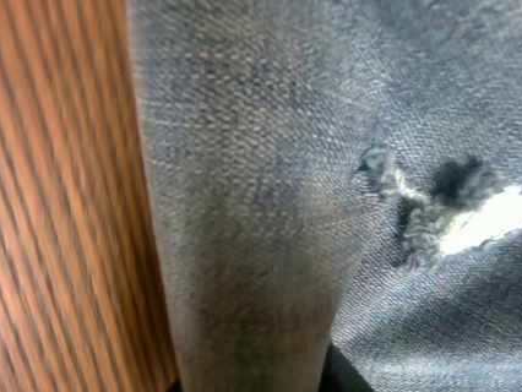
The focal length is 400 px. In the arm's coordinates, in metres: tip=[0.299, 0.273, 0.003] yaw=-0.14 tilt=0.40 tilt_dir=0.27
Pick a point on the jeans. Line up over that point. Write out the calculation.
Jeans: at (514, 86)
Spot straight below the gripper: (270, 362)
Gap right in the picture: about 0.063 m
Gap up in the picture: about 0.064 m
Picture right, in the arm's axes = (cos(yaw), sin(yaw)) = (cos(-0.14), sin(-0.14)) = (0.990, -0.140)
Picture up, in the arm's axes = (-sin(yaw), cos(yaw)) = (0.140, 0.990)
Move = gap right * picture right + gap up * picture up = 0.063 * (0.990, -0.140) + 0.064 * (0.140, 0.990) = (0.071, 0.055) m
New position = tip + move = (0.299, 0.273) + (0.071, 0.055) = (0.370, 0.328) m
Length of the move = sqrt(0.071^2 + 0.055^2) = 0.090 m
Lined up before the move (within 0.02 m)? 0.090 >= 0.02, so no
